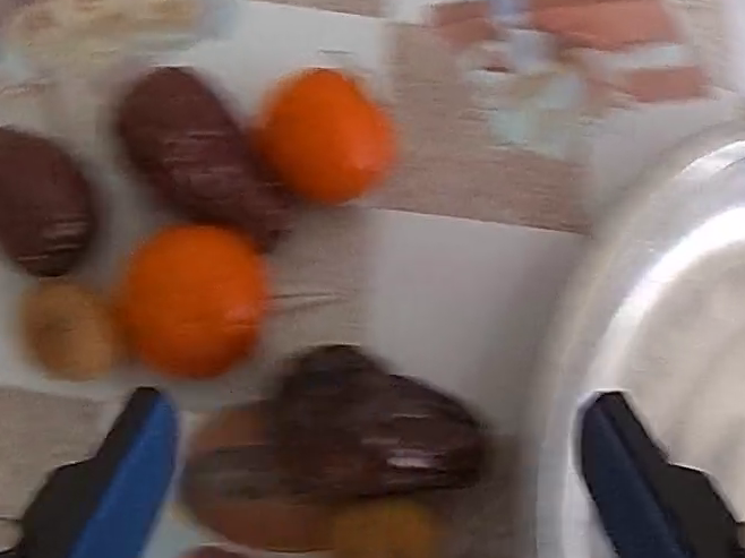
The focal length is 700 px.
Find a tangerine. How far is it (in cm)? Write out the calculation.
Pixel: (193, 285)
Opposite edges: (173, 375), (210, 226)
Span in pixels = √((210 - 173)² + (375 - 226)²) = 154 px
True span ≈ 3.4 cm
Distance from the camera = focal length · true span / span in pixels = 700 · 3.4 / 154 = 15.5 cm
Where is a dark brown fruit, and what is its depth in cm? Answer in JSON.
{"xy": [35, 194], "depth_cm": 14.2}
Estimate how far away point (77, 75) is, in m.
0.181
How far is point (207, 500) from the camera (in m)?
0.155
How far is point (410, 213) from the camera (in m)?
0.189
